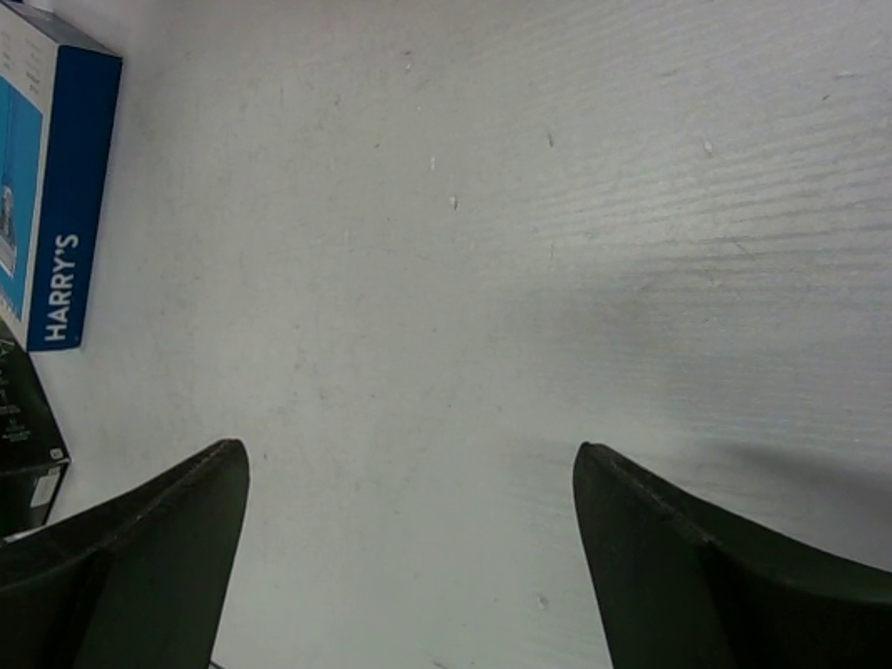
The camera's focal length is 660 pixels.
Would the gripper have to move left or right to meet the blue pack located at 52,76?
Left
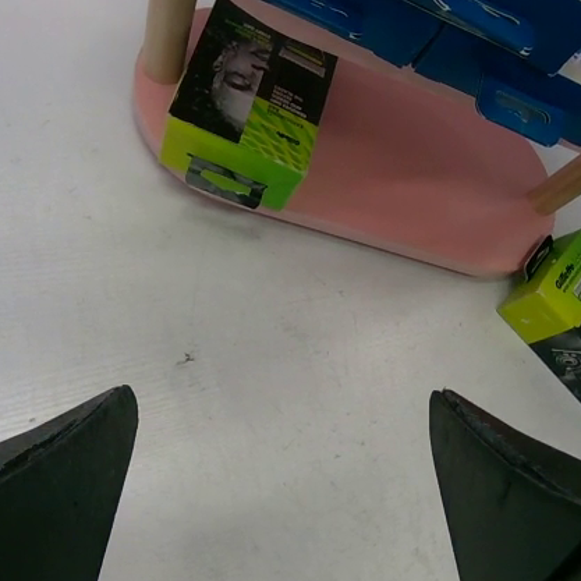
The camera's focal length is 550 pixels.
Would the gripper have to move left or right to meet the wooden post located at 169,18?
Left
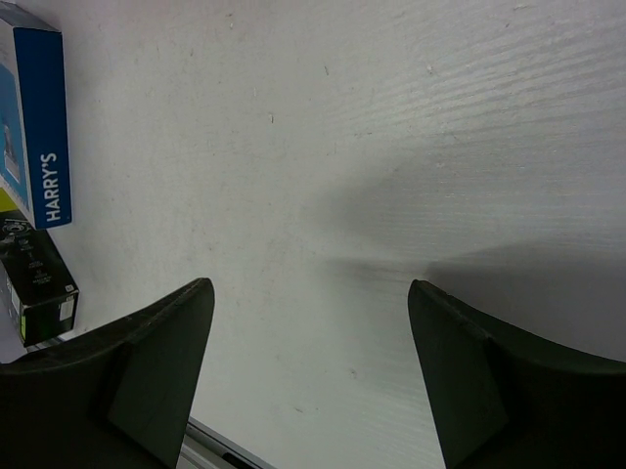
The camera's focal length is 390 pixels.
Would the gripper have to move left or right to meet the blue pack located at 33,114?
Left
